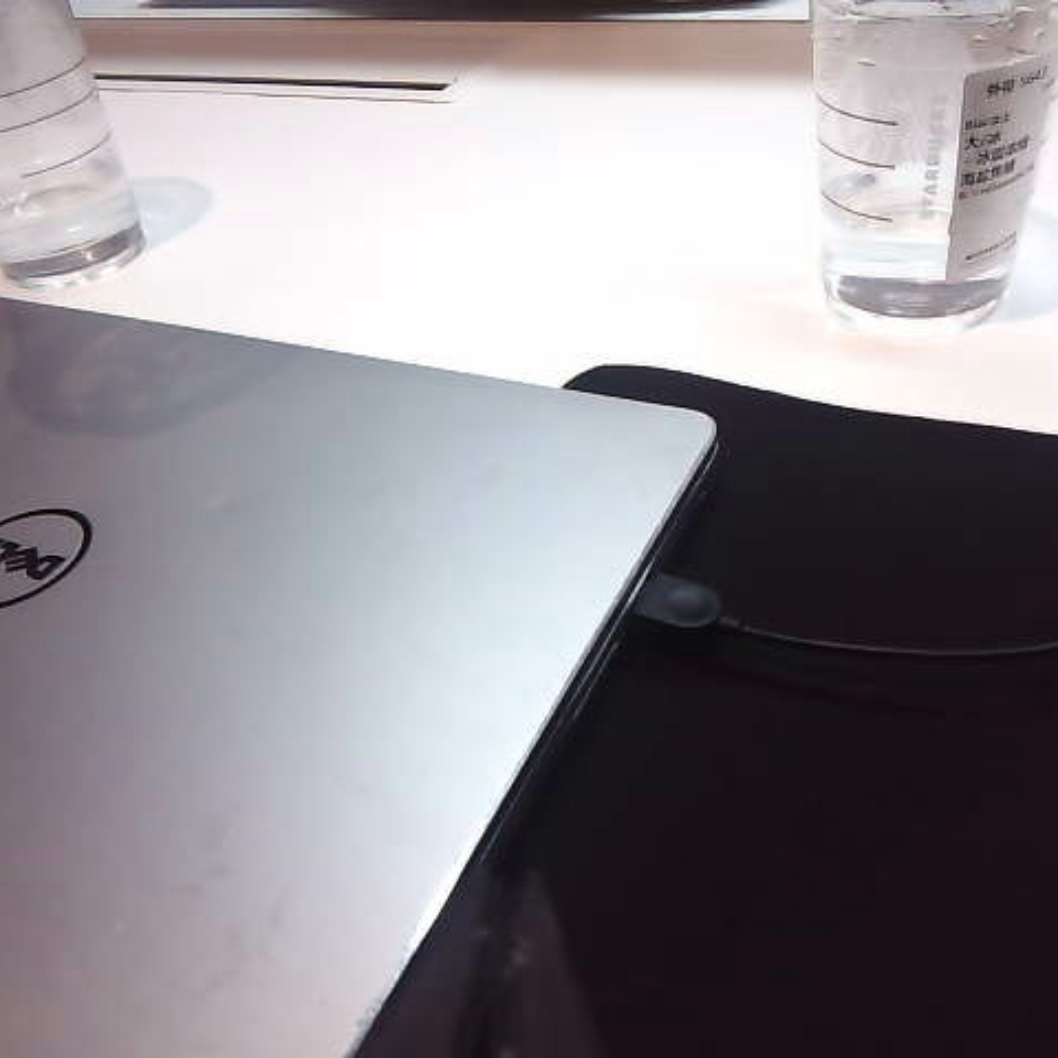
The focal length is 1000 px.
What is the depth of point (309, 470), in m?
0.286
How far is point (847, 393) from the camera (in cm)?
33.2
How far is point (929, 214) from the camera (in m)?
0.323
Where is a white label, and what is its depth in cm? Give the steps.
Pixel: (990, 166)
Opposite edges: (971, 278), (1015, 62)
Span in pixels = sqrt((1015 - 971)^2 + (278 - 62)^2) = 220 px
Actual span ≈ 7.1 cm
Distance = focal length * actual span / span in pixels = 1000 * 7.1 / 220 = 32.3 cm
